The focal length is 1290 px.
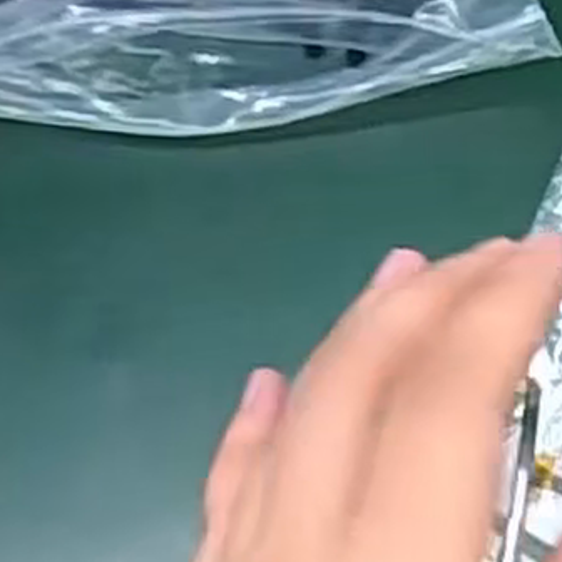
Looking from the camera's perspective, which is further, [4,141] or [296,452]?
[4,141]

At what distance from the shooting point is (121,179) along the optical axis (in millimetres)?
308

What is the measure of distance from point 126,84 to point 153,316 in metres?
0.055

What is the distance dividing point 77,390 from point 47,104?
65mm

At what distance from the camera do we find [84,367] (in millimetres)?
291

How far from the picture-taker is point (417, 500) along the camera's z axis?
0.632 feet

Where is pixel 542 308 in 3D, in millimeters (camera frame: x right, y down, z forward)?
(42, 4, 207)

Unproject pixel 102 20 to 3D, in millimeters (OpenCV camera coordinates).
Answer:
(-38, -55, 272)

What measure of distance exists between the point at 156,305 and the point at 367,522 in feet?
0.385

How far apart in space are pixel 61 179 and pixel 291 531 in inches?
5.25

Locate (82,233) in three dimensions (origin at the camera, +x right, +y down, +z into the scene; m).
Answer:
(-0.046, -0.011, 0.303)

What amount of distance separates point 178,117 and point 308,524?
0.124m

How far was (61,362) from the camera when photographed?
0.290m

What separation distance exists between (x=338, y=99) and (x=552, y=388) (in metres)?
0.079

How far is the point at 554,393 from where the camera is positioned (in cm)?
27.4

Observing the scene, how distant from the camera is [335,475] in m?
0.202

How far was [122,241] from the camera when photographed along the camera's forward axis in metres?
0.304

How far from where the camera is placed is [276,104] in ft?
0.957

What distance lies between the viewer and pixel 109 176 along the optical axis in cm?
30.8
